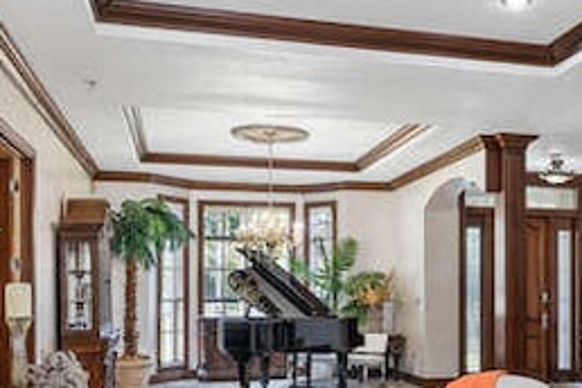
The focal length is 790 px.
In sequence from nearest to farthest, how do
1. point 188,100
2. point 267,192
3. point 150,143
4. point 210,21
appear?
point 210,21 < point 188,100 < point 150,143 < point 267,192

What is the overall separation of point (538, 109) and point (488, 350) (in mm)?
2513

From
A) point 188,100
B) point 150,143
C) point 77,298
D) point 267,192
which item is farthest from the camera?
point 267,192

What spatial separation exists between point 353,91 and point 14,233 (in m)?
2.45

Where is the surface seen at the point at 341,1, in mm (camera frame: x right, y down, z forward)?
(293, -1013, 4431)

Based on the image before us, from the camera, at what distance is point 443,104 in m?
5.88

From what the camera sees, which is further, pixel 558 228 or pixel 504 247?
pixel 558 228

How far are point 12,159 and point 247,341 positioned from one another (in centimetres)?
331

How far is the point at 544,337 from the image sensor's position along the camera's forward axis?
9437 mm

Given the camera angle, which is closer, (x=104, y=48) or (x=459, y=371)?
(x=104, y=48)

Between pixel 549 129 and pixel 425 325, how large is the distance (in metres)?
3.20

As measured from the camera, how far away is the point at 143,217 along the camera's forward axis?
895 cm

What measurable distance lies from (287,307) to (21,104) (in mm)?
3642

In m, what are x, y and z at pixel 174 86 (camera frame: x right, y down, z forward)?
(-0.76, -0.70, 5.75)

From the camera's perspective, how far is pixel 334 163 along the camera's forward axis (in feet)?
32.3

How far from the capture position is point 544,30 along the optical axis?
4731 mm

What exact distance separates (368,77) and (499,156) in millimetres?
2107

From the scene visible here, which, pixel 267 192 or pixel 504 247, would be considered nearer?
pixel 504 247

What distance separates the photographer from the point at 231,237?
10.8m

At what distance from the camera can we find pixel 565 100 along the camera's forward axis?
18.6 feet

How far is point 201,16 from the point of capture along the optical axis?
470cm

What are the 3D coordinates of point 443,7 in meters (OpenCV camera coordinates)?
(0.84, -1.00, 4.43)

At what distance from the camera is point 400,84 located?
212 inches
